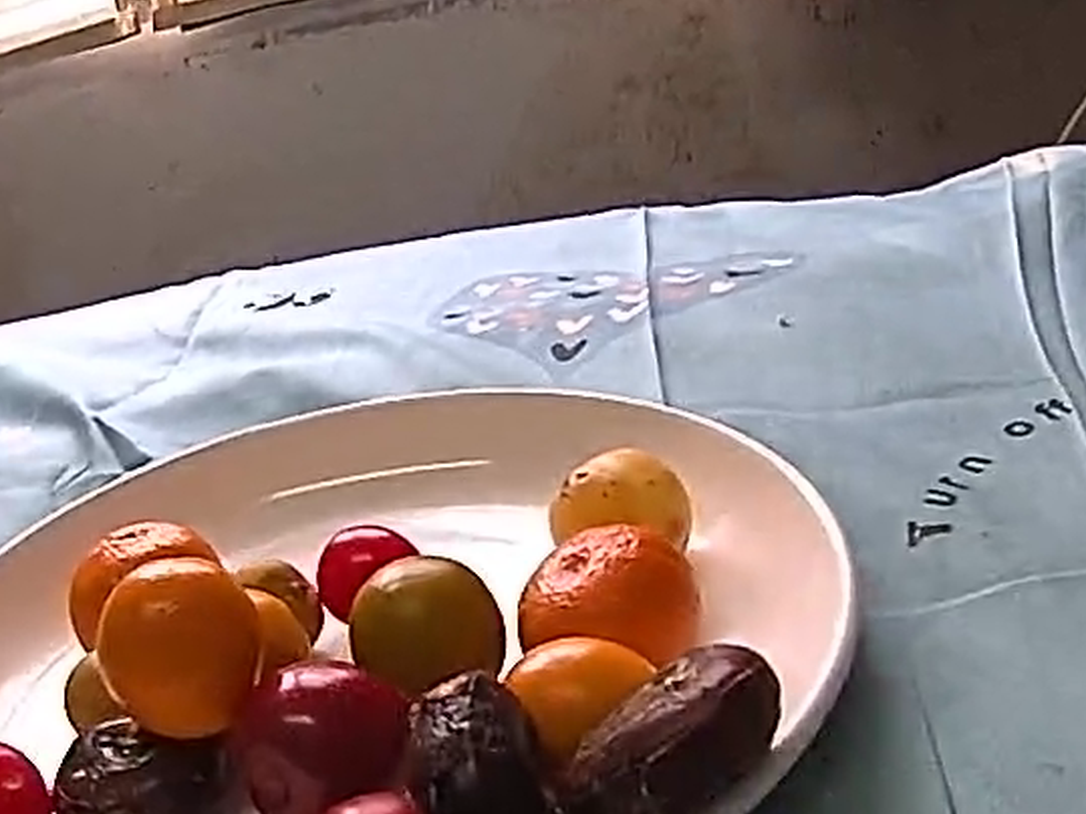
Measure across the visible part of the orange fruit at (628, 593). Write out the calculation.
True size ≈ 4.0 cm
Edge pixels: (528, 582), (698, 601)
Size in pixels = √((698 − 528)² + (601 − 582)²) = 171 px
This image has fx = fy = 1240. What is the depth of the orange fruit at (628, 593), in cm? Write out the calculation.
Distance from the camera = focal length × true size / size in pixels = 1240 × 4.0 / 171 = 29.0 cm
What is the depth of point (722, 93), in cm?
106.3
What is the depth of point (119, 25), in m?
0.979
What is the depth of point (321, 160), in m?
1.090
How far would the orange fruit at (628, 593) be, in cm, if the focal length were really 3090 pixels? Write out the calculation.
Distance from the camera = focal length × true size / size in pixels = 3090 × 4.0 / 171 = 72.3 cm
